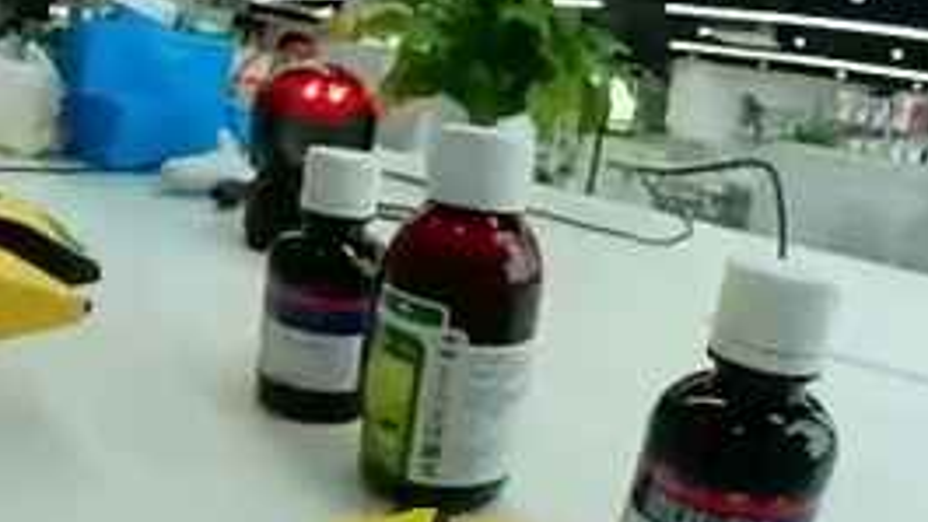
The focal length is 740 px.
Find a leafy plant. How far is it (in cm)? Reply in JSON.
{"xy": [492, 47], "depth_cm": 92.6}
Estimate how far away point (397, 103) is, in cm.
98.4
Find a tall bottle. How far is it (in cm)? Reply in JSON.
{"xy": [460, 282], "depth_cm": 20.1}
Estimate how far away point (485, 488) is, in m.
0.21
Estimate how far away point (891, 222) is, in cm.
105.5
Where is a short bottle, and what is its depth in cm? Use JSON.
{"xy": [740, 443], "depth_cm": 14.3}
